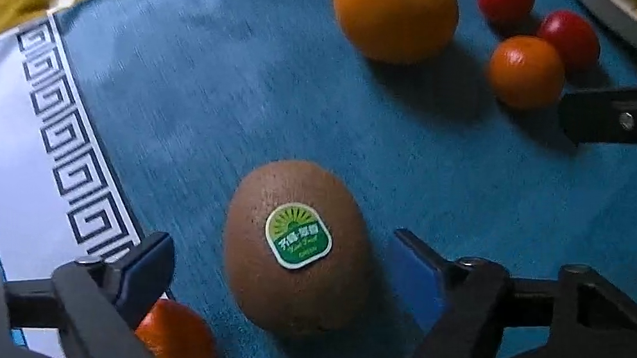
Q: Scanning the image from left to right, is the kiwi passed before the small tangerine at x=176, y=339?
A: no
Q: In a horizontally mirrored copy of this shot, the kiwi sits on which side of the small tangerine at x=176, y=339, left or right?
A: left
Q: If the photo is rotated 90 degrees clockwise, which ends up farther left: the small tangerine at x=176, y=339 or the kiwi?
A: the small tangerine
